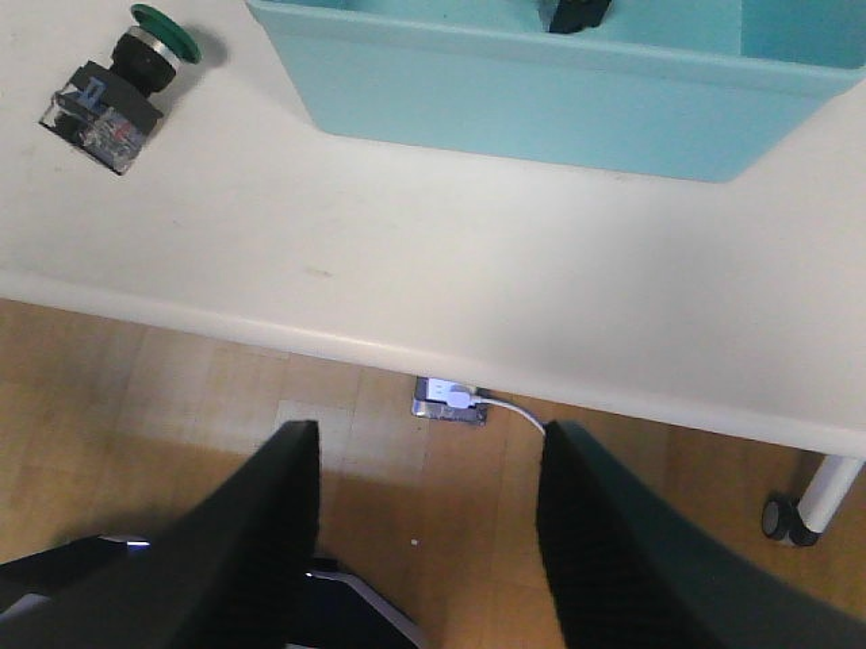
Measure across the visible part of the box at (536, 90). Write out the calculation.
Real size ≈ 23.7 cm
Endpoints: (298, 90), (845, 90)
Size in pixels = 845 - 298 = 547 px
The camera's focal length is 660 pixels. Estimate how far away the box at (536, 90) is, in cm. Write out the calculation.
Distance = focal length * real size / size in pixels = 660 * 23.7 / 547 = 28.6 cm
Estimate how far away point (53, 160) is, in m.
0.364
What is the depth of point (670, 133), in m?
0.308
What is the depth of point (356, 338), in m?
0.338
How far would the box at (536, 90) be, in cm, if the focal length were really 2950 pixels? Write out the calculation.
Distance = focal length * real size / size in pixels = 2950 * 23.7 / 547 = 127.8 cm
